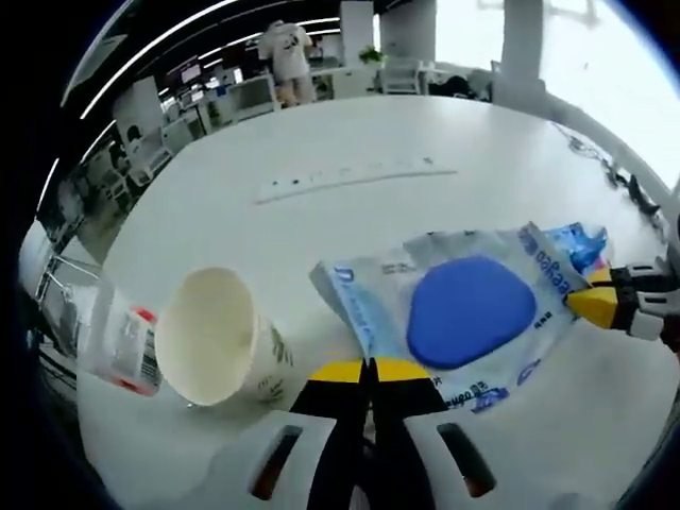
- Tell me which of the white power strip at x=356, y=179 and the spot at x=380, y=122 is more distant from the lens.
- The spot at x=380, y=122
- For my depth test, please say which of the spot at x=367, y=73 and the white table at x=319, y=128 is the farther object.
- The spot at x=367, y=73
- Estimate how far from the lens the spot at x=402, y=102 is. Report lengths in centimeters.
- Approximately 58.1 cm
